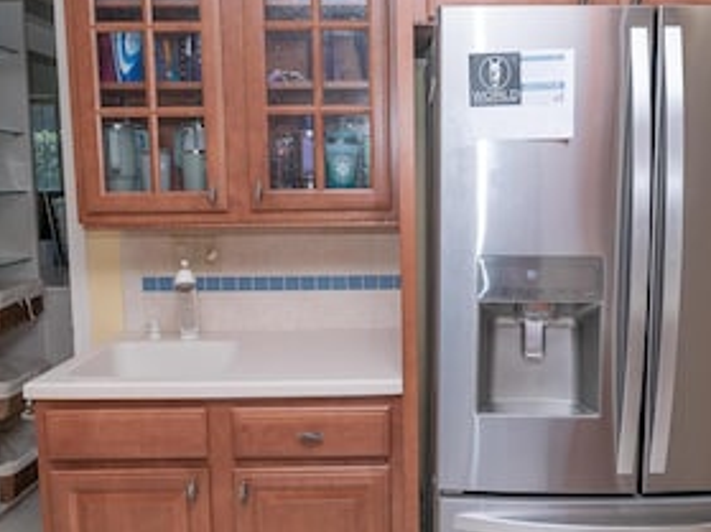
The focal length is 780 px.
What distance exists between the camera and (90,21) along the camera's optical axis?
222 cm

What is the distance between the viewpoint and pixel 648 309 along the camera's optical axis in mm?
1587

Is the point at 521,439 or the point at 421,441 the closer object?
the point at 521,439

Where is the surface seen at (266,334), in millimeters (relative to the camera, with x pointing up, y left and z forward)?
(-221, 276, 2571)

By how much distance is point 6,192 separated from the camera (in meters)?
3.56

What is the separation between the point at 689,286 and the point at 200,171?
1.36 m

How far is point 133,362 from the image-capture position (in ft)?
8.16

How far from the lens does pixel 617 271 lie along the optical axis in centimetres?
160

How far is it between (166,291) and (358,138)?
0.88m

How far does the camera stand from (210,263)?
2.61 meters

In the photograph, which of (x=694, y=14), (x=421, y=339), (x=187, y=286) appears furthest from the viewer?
(x=187, y=286)

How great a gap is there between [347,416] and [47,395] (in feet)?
2.47

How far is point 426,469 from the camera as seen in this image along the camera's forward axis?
85.5 inches

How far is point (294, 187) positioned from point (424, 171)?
373 mm

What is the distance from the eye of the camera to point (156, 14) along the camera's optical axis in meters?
2.22

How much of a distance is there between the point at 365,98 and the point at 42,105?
7.05 ft

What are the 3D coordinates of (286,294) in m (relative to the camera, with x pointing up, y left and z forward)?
(-0.09, 0.21, 2.61)

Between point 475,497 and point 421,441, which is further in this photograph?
point 421,441

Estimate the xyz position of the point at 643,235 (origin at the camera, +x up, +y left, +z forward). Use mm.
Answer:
(64, -602, 1560)

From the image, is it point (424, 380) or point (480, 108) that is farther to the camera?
point (424, 380)

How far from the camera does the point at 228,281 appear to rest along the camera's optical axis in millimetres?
2622

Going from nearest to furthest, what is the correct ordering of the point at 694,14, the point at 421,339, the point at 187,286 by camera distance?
1. the point at 694,14
2. the point at 421,339
3. the point at 187,286

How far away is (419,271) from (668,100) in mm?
742
